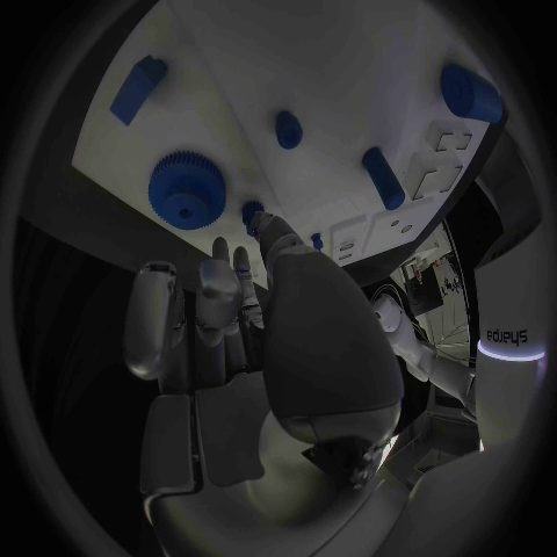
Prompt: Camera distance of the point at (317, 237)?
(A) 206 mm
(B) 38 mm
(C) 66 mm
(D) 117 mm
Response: (A)

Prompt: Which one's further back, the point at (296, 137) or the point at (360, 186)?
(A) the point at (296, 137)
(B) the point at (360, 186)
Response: (B)

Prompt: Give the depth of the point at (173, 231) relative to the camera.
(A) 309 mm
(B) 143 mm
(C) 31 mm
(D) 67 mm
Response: (B)

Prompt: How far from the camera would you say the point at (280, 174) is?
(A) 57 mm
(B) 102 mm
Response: (B)

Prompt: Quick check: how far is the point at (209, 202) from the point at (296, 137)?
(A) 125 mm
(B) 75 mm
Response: (B)

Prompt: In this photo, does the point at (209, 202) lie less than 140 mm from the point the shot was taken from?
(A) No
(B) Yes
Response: (B)

